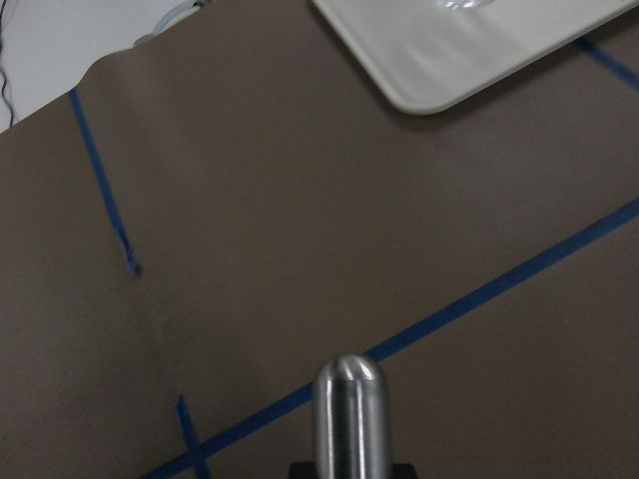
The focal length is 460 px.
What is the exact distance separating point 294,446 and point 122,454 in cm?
12.8

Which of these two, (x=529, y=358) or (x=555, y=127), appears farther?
(x=555, y=127)

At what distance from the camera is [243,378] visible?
0.33 m

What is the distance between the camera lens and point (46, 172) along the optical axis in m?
0.47

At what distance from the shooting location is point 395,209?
35.5cm

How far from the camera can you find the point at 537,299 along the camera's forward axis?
30.3 cm

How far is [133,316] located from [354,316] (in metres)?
0.18

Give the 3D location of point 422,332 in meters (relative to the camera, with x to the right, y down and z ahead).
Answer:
(0.069, 0.061, 0.313)

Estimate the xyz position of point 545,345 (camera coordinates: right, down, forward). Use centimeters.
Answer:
(14.2, 6.5, 29.1)

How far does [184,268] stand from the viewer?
0.38 metres

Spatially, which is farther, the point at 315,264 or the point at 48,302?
the point at 48,302

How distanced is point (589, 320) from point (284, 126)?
282mm

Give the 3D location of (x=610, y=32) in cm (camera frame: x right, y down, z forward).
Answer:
(23.3, -16.9, 37.0)

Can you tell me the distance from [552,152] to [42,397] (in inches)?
17.14

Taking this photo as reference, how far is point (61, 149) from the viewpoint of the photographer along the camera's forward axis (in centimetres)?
47.7

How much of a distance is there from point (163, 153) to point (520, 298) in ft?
1.09

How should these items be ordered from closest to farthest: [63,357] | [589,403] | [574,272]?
1. [589,403]
2. [574,272]
3. [63,357]

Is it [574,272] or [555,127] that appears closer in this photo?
[574,272]

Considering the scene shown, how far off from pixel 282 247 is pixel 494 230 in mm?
159

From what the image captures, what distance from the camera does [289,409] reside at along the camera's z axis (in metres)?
0.32

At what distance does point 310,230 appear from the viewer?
0.37 m

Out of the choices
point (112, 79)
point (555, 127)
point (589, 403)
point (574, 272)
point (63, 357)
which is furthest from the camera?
point (112, 79)

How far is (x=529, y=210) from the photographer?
32.9 centimetres
